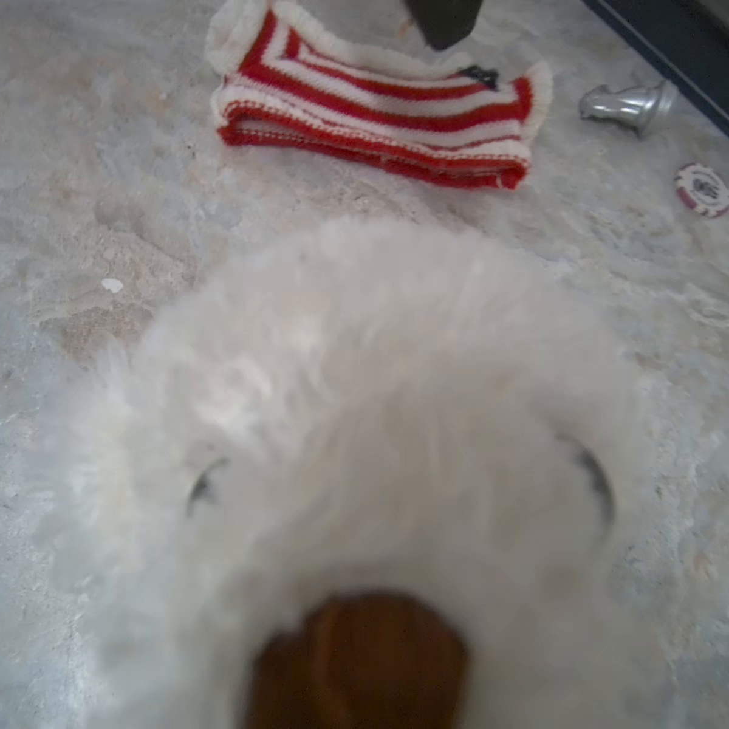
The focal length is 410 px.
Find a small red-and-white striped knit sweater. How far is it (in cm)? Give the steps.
Position in the image: (317, 92)
Opposite edges: (211, 64), (539, 126)
Span in the image = √((539 − 211)² + (126 − 64)²) = 334 px
Real span ≈ 18.4 cm
Distance = focal length × real span / span in the image = 410 × 18.4 / 334 = 22.6 cm
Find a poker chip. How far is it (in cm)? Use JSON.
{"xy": [701, 188], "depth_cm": 27.5}
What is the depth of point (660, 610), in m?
0.188
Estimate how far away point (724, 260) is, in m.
0.262
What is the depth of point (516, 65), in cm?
28.7
